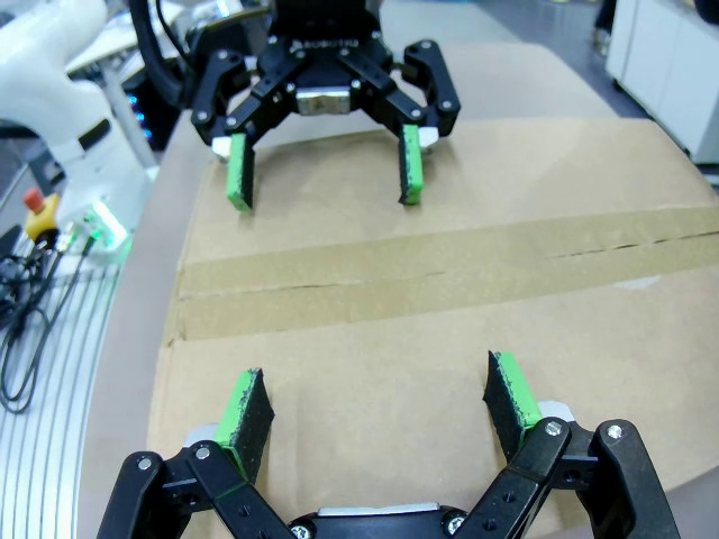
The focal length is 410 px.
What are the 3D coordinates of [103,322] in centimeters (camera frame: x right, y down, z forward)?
(-34.9, 6.1, 48.3)

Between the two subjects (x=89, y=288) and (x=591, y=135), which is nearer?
(x=591, y=135)

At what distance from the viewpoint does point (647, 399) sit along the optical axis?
0.135m

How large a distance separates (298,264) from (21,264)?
0.651 metres

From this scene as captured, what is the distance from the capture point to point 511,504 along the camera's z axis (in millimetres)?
73

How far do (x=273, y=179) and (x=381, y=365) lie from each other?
143 millimetres

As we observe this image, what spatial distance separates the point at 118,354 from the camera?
11.89 inches

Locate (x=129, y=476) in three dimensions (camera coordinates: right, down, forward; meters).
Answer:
(-0.058, 0.050, 0.084)

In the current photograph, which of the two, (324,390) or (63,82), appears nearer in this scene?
(324,390)

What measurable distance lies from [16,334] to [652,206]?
2.614 feet

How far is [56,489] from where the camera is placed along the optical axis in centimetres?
35.1

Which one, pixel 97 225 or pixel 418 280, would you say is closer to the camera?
pixel 418 280

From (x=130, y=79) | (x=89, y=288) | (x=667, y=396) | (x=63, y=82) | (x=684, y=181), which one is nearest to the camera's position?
(x=667, y=396)

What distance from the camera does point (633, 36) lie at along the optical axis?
1.745 metres

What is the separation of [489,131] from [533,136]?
3.1cm

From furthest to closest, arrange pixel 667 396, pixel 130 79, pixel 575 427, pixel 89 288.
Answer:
pixel 130 79, pixel 89 288, pixel 667 396, pixel 575 427

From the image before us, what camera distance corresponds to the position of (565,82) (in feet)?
1.661

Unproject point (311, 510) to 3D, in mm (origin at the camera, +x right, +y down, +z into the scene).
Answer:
(-17, 82, 129)

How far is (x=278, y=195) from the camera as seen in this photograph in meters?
0.237

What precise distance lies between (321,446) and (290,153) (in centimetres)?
19.1

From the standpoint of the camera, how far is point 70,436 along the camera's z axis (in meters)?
0.394

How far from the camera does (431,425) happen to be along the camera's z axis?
145 millimetres

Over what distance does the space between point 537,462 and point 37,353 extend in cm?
62.5
